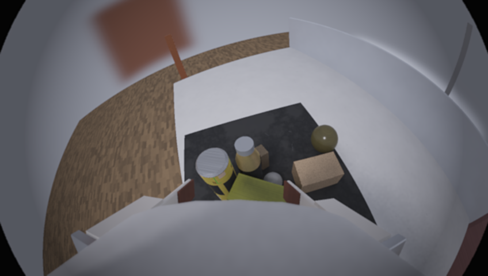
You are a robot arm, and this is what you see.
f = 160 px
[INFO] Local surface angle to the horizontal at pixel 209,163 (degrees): 0
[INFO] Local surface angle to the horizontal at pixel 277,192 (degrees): 0
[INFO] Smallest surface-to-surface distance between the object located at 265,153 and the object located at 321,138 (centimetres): 11
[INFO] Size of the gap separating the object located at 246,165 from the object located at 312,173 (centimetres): 7
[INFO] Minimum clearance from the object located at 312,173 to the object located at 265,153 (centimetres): 5
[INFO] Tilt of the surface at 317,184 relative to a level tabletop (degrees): 89
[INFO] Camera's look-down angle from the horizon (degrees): 49
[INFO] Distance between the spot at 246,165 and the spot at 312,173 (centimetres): 13
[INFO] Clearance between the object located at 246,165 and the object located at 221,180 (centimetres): 1
